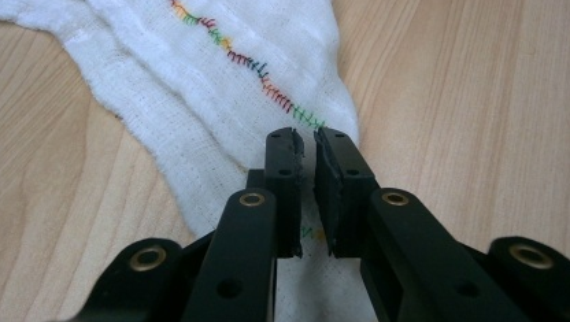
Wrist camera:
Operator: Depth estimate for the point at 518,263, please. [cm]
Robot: 5.7 centimeters
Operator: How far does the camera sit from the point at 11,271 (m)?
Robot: 0.106 meters
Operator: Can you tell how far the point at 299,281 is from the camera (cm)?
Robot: 10.1 centimeters
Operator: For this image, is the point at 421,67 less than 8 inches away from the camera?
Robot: Yes
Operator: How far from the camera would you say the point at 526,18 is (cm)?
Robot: 14.1 centimeters
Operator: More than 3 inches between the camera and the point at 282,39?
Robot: Yes
